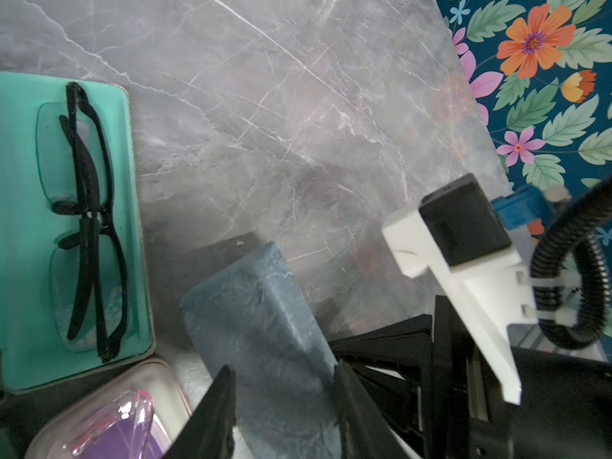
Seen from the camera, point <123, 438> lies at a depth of 132 millimeters.
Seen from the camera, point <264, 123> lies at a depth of 229 millimeters.
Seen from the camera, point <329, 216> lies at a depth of 243 millimeters.
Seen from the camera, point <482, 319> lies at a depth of 115 millimeters.
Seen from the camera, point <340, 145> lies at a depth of 270 millimeters.
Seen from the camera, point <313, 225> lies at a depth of 232 millimeters.
